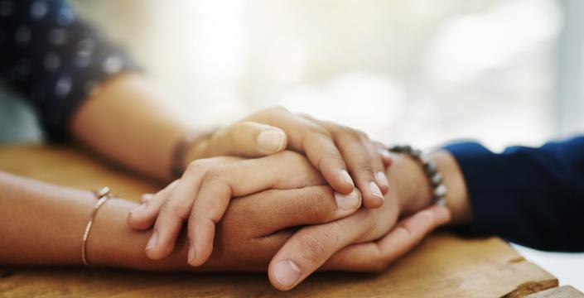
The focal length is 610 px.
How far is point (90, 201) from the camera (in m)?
0.393
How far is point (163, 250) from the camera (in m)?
0.346
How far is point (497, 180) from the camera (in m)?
0.444
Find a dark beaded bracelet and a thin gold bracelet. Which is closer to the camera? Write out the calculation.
Dark beaded bracelet: pixel (427, 170), depth ≈ 44.5 cm
Thin gold bracelet: pixel (98, 204), depth ≈ 39.0 cm
Depths: 39.0 < 44.5
Answer: thin gold bracelet
